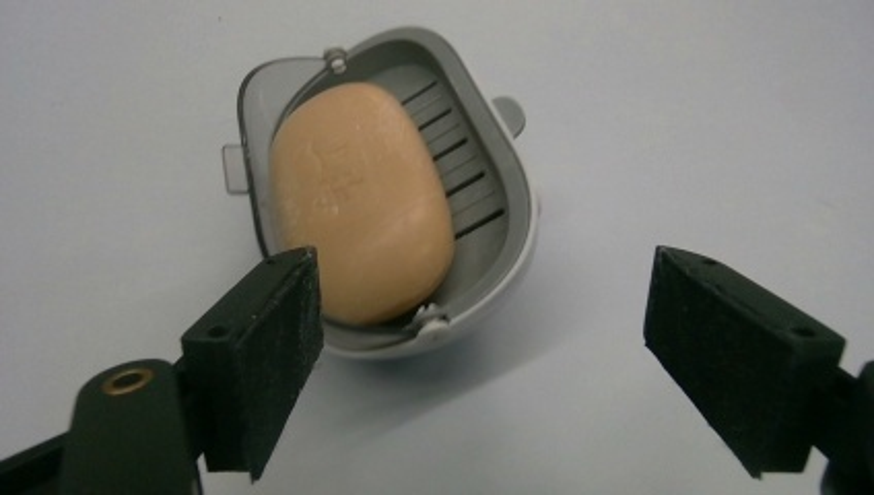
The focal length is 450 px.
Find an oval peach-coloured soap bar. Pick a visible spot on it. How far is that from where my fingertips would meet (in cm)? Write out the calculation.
Where the fingertips would meet: at (477, 273), depth ~ 11.2 cm
Oval peach-coloured soap bar: at (359, 203), depth ~ 13.7 cm
Forward = object depth - fingertip depth = 13.7 - 11.2 = 2.5 cm
Right of the fingertips ~ -3.4 cm
Down from the fingertips ~ -2.0 cm
Total distance = sqrt(forward**2 + right**2 + down**2) = sqrt(2.5**2 + (-3.4)**2 + (-2.0)**2) = 4.7 cm
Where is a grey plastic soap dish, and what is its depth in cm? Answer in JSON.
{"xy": [405, 60], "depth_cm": 18.6}
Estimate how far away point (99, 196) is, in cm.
19.5
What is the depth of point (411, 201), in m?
0.135
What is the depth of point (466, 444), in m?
0.147
